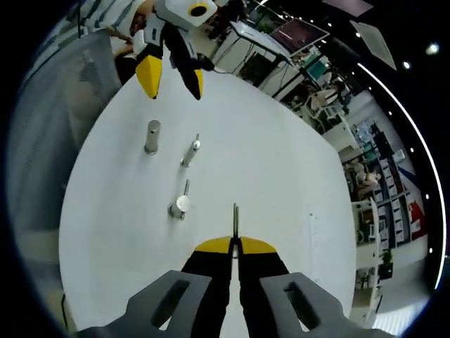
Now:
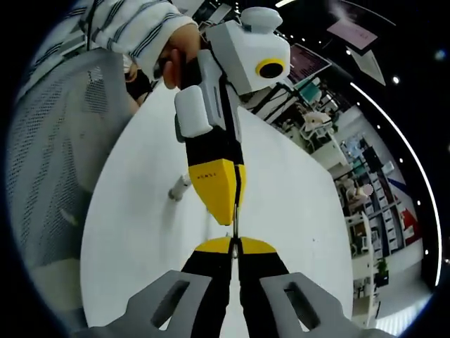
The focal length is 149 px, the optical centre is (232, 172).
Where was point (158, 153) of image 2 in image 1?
[140, 114]
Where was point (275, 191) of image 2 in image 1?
[265, 155]
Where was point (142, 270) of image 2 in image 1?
[109, 219]
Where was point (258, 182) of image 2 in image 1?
[245, 144]
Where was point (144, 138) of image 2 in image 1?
[129, 103]
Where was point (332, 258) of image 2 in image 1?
[333, 239]
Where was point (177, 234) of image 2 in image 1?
[147, 185]
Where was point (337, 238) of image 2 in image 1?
[340, 218]
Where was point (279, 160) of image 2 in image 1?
[274, 127]
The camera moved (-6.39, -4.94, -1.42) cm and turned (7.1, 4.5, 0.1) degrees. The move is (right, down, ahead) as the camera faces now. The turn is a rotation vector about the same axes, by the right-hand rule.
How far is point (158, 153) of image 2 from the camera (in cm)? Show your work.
In image 1: (140, 114)
Lens distortion: too large to triangulate
Depth by eye: about 24.9 cm
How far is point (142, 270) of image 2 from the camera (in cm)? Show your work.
In image 1: (109, 219)
Lens distortion: too large to triangulate
Depth by eye: about 14.2 cm
